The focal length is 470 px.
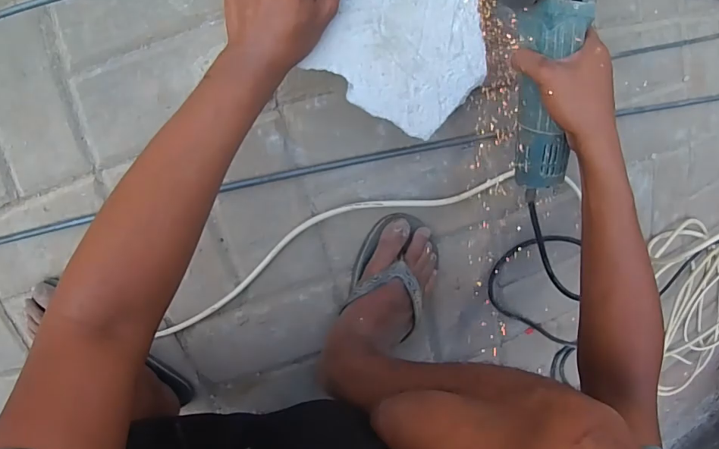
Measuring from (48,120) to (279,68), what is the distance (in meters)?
0.282

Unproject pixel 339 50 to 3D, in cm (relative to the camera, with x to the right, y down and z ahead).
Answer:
(-1.8, -15.5, 39.7)

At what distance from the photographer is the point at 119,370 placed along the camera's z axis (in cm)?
23.9

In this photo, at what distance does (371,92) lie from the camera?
419 millimetres

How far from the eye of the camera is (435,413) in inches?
11.31

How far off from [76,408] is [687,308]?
1077 millimetres

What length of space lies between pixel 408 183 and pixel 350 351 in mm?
205

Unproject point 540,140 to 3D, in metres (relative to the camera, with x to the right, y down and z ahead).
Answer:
(0.174, -0.080, 0.422)

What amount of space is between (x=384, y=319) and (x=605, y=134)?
309 mm

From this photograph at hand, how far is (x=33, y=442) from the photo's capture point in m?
0.181

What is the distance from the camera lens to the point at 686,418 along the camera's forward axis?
3.742 feet

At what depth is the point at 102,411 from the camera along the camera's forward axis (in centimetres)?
21.1

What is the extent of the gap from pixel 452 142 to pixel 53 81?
45.6 cm

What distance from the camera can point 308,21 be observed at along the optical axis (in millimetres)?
341

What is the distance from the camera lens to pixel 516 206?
0.590 metres

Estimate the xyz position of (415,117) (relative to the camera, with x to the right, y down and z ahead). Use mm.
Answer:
(54, -103, 441)

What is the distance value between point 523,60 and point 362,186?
0.233m

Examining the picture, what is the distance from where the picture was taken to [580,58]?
1.197 feet
